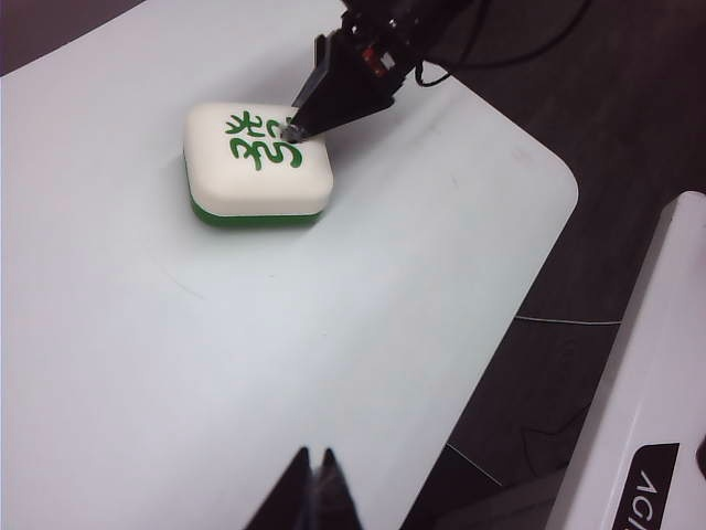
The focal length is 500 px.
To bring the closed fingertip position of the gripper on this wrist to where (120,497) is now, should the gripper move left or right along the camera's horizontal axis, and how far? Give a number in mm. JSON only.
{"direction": "left", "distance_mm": 129}

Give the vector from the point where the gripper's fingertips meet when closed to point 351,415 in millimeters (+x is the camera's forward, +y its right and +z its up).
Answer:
(257, 1, -67)

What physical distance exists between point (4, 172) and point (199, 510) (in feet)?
0.89

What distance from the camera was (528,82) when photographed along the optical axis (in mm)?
1709

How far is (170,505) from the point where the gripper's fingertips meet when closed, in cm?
24.4

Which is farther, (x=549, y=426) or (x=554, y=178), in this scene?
(x=549, y=426)

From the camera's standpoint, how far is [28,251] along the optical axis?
33.9cm

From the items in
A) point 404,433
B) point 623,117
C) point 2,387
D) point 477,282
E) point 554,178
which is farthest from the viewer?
point 623,117

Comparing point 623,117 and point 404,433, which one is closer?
point 404,433

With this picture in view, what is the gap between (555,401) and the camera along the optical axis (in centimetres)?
124.2

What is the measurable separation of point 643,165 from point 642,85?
1.399 feet

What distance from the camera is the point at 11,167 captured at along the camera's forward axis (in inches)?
14.29

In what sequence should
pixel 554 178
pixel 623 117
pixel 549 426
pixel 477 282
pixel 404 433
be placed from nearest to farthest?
pixel 404 433 < pixel 477 282 < pixel 554 178 < pixel 549 426 < pixel 623 117

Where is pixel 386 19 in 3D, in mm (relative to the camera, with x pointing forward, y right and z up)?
(328, 16, 161)

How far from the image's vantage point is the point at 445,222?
46.1 centimetres

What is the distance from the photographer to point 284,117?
15.16 inches

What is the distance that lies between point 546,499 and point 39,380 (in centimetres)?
36.0

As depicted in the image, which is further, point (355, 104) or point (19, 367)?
point (355, 104)

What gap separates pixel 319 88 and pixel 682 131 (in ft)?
6.43

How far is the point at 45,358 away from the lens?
0.31m

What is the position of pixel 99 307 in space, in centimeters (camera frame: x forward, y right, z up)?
(33.6, -17.5, -2.7)

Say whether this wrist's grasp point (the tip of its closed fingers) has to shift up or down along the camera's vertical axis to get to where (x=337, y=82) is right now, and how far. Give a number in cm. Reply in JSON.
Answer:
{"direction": "up", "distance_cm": 16.6}

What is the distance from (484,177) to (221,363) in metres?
0.32

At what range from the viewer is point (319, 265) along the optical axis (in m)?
0.40

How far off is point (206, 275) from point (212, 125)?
10.9 centimetres

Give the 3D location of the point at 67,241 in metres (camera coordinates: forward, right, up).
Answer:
(0.350, -0.205, 0.017)

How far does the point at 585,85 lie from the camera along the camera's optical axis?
1797 mm
